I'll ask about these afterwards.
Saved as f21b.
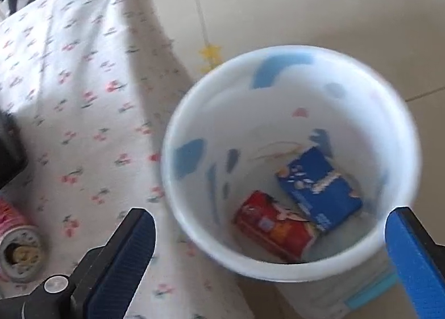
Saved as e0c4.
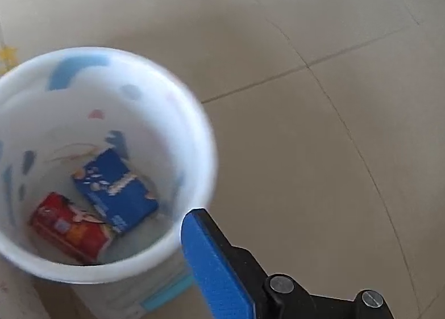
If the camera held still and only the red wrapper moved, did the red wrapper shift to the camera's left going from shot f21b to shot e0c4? yes
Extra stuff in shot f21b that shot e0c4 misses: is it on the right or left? left
